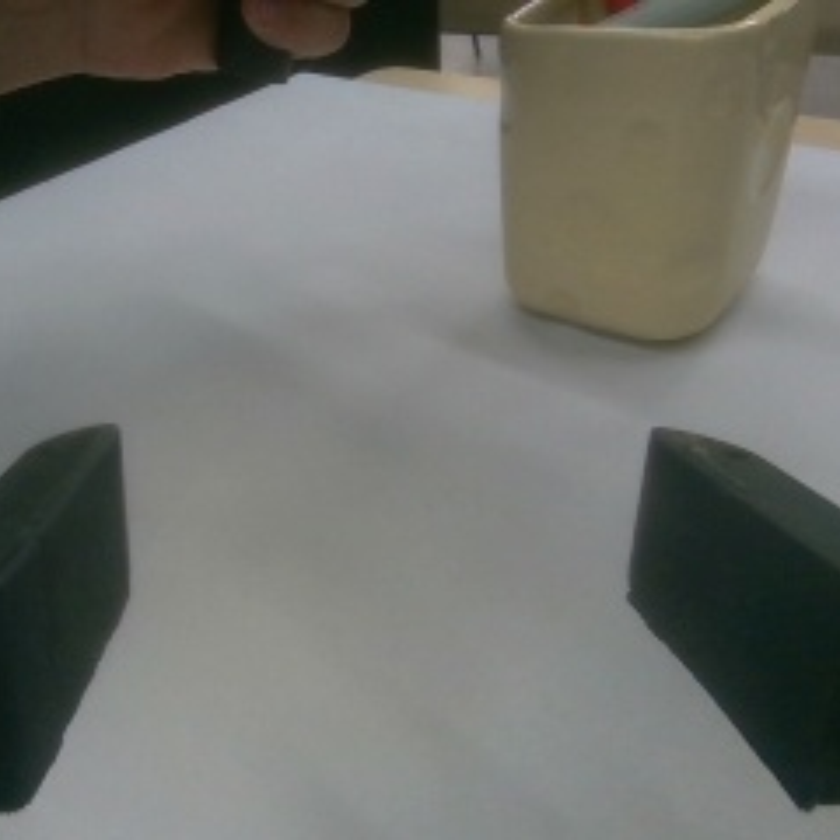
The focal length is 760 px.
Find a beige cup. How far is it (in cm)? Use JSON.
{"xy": [649, 113], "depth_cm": 23.2}
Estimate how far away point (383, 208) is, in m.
0.418
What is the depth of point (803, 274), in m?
0.306
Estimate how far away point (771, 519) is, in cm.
8.0
